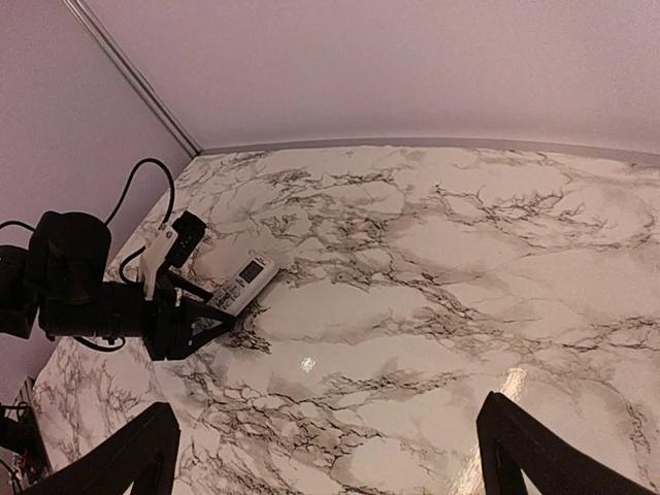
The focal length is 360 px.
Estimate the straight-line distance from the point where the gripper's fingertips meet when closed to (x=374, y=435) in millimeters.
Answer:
197

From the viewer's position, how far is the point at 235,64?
21.89 inches

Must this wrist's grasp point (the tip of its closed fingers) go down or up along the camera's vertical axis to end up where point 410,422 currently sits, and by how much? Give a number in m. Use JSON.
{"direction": "down", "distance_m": 0.089}

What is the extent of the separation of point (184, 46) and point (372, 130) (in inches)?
15.78

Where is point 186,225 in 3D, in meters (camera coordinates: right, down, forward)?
(-0.132, -0.019, 0.328)

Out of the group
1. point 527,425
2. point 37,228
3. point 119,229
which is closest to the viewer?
point 527,425

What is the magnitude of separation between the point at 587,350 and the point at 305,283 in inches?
11.49

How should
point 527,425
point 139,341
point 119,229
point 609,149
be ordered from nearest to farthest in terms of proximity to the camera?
point 527,425, point 609,149, point 139,341, point 119,229

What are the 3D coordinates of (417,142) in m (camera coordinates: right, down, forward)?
(0.131, -0.141, 0.466)

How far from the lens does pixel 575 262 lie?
26.0 centimetres

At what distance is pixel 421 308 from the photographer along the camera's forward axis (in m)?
0.312

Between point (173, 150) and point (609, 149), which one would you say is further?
point (173, 150)

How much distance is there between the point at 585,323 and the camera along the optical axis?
0.227m

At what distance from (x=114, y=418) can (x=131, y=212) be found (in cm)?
52.5

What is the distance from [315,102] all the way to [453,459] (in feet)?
1.704

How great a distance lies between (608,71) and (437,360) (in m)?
0.345

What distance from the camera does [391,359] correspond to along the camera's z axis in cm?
29.4

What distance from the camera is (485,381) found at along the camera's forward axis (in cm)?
24.4

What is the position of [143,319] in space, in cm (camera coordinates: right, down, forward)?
(-17.6, 7.3, 31.6)

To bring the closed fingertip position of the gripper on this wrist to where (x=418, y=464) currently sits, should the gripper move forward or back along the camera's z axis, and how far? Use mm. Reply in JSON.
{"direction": "forward", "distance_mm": 133}

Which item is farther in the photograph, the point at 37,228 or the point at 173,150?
the point at 173,150

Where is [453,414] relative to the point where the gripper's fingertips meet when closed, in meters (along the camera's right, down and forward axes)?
(0.099, 0.079, 0.146)

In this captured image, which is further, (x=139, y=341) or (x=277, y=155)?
(x=277, y=155)

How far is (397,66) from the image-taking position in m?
0.414

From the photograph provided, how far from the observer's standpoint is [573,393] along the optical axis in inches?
7.93

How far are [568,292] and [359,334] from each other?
0.195 metres

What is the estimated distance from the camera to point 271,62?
514 millimetres
